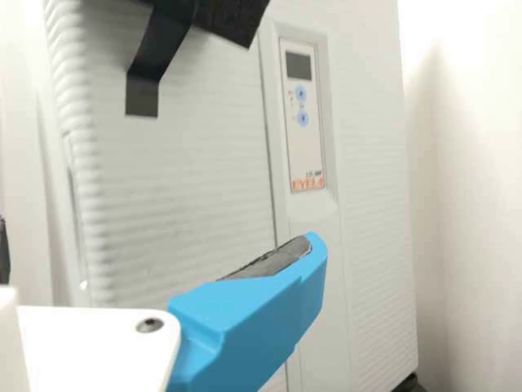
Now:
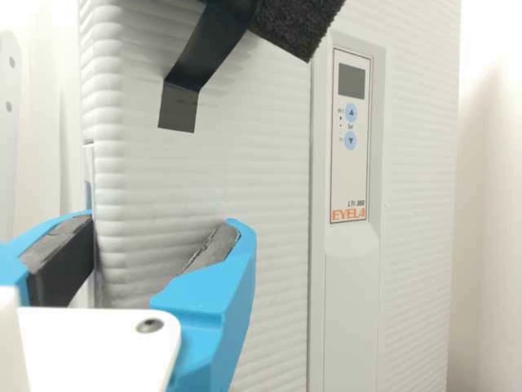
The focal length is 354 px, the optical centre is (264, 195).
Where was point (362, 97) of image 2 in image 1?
[310, 79]
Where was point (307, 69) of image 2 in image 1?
[256, 57]
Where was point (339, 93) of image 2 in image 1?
[288, 77]
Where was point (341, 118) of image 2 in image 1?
[292, 99]
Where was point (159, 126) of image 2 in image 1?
[126, 114]
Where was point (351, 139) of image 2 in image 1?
[303, 117]
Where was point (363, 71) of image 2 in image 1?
[308, 56]
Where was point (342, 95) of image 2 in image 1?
[291, 78]
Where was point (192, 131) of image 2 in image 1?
[156, 117]
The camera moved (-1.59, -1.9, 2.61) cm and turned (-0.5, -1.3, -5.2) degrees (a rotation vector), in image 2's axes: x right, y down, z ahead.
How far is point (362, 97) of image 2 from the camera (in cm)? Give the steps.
In image 1: (310, 79)
Lens distortion: small
With the camera's turn undone = (310, 79) rotated by (0.5, 1.3, 5.2) degrees = (329, 80)
Disparity in x = 329 - 362 = -33 px
Pixels from centre = 329 - 264 = 65 px
Depth = (focal length * move right - pixels from centre * move ahead) / disparity = (354 * (-1.59) - 65 * 2.61) / (-33) = (-562.86 - 169.65) / (-33) = -732.51 / (-33) = 22.2 cm
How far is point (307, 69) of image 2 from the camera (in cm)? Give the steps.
In image 1: (256, 57)
Lens distortion: small
With the camera's turn undone = (256, 57) rotated by (0.5, 1.3, 5.2) degrees = (277, 54)
Disparity in x = 277 - 307 = -30 px
Pixels from centre = 277 - 264 = 13 px
Depth = (focal length * move right - pixels from centre * move ahead) / disparity = (354 * (-1.59) - 13 * 2.61) / (-30) = (-562.86 - 33.93) / (-30) = -596.79 / (-30) = 19.9 cm
